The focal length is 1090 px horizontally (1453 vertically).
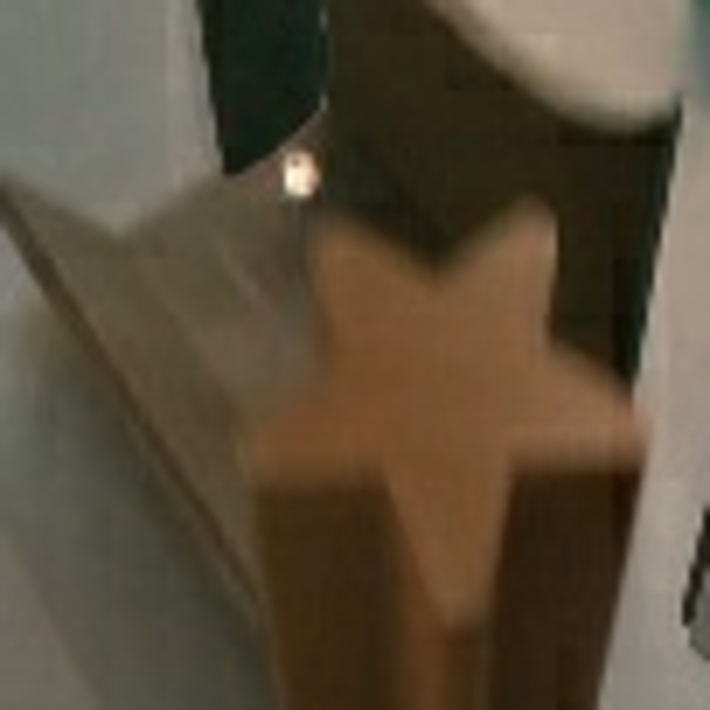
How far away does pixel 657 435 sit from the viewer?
26.6 centimetres

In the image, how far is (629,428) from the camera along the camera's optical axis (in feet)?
0.46

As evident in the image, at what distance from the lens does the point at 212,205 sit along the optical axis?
30.6cm

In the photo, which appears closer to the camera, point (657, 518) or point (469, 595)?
point (469, 595)

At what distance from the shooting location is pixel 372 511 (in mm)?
142

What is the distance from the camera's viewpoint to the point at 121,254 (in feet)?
0.96

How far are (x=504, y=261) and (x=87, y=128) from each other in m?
0.21

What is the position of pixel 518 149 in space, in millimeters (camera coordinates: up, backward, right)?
(35, -254, 38)

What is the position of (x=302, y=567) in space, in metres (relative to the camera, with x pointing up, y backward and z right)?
(-0.022, -0.148, -0.007)

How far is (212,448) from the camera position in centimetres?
23.8

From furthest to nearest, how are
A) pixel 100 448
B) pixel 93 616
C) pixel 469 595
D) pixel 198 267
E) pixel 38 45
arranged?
pixel 38 45, pixel 198 267, pixel 100 448, pixel 93 616, pixel 469 595

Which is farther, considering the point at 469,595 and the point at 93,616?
the point at 93,616

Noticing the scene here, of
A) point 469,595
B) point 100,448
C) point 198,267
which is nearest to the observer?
point 469,595

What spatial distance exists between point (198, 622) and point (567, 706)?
0.10 metres

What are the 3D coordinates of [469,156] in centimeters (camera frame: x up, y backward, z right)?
(3.6, -27.2, 2.9)

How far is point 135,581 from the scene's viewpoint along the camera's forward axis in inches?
9.92

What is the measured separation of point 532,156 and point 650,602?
0.08 meters

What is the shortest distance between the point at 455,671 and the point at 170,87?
0.24 metres

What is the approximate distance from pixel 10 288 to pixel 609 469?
208 mm

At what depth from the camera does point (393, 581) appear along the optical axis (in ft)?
0.48

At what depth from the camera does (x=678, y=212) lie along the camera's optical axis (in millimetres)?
308

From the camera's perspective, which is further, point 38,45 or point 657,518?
point 38,45

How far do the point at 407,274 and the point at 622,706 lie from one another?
0.11 meters
